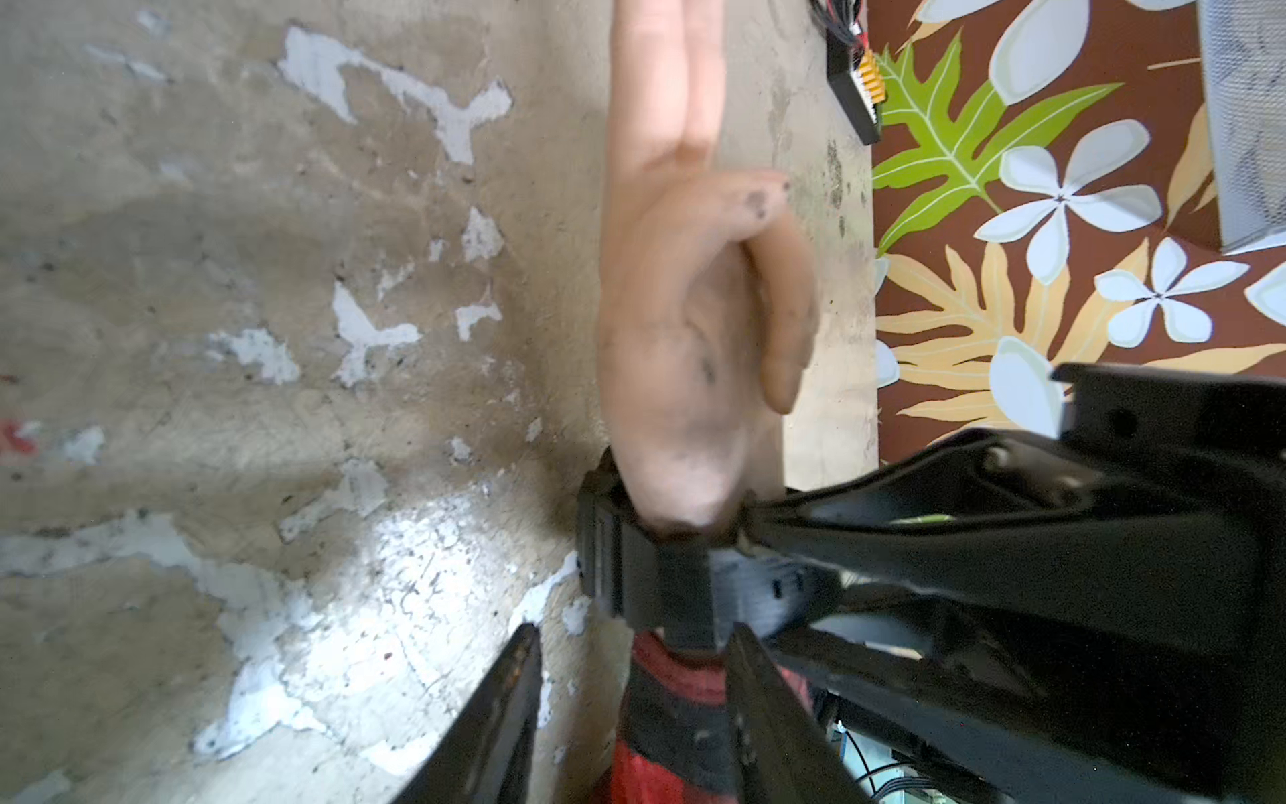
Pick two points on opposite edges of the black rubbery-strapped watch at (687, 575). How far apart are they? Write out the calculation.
Physical span ≈ 6.2 cm
Endpoints: (577, 515), (784, 628)
Span in the image = √((784 − 577)² + (628 − 515)²) = 236 px
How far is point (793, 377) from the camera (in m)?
0.119
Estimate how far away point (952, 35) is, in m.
0.537
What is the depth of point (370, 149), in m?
0.113
